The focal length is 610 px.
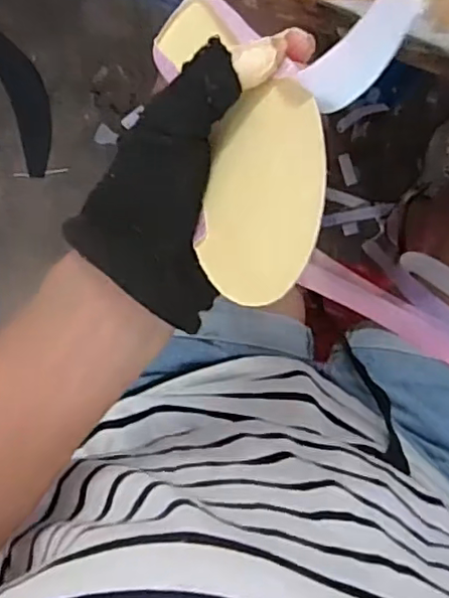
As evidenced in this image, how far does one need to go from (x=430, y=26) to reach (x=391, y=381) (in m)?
0.25

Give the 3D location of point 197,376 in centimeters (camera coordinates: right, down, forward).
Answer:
(-1.8, 4.9, 41.2)

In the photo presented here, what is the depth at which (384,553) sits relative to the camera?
0.756 ft

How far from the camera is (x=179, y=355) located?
1.370ft

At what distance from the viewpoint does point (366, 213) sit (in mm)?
994

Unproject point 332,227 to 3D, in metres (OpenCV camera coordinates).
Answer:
(0.180, -0.124, 1.002)

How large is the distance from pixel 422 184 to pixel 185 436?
0.67m

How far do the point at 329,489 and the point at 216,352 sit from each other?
17.3cm

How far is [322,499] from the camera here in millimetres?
254

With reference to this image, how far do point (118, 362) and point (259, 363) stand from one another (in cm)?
17.7

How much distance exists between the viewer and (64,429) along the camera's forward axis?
258 mm

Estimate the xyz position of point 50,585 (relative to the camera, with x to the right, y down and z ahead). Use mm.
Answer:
(-51, 83, 188)

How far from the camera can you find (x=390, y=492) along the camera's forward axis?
291 mm

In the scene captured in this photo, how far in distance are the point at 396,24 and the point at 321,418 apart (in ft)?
0.74

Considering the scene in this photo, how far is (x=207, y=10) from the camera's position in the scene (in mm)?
298

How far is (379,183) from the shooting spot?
0.99 metres

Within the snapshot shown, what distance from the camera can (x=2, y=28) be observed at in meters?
1.05
